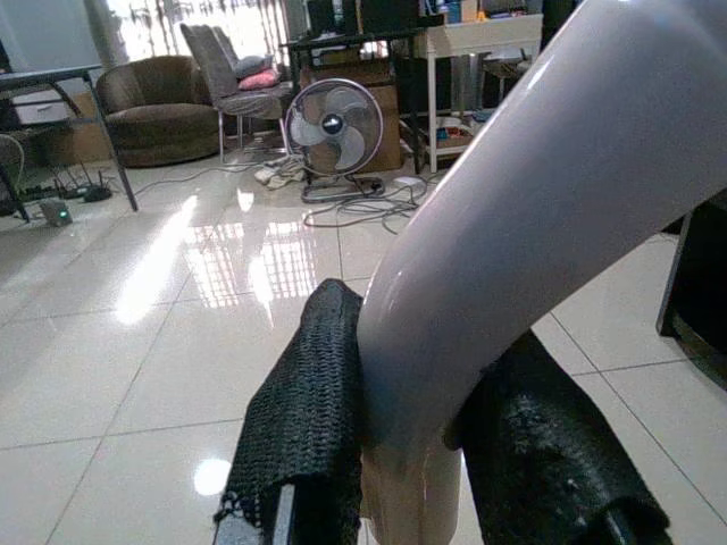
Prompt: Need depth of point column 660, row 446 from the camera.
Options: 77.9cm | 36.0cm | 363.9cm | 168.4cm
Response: 77.9cm

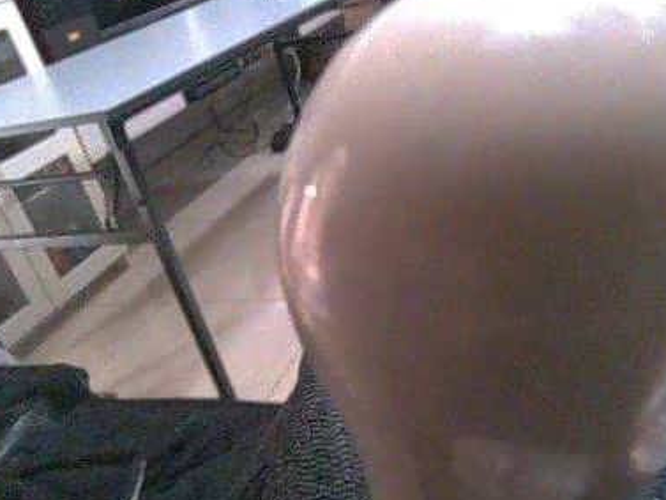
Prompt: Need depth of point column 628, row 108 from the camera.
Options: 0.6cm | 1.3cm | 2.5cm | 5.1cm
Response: 5.1cm

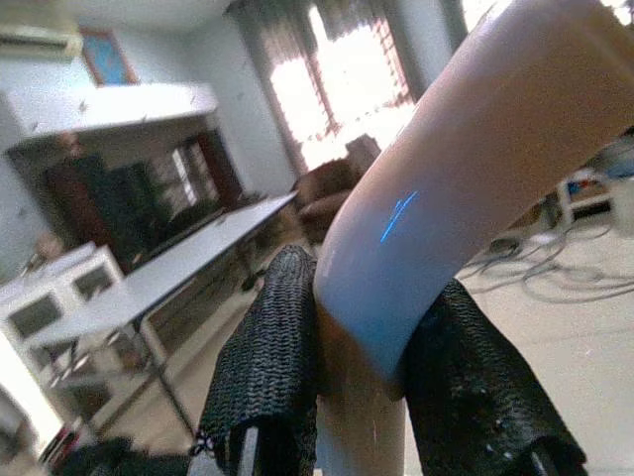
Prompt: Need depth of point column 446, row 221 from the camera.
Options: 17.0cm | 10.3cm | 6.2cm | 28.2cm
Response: 6.2cm

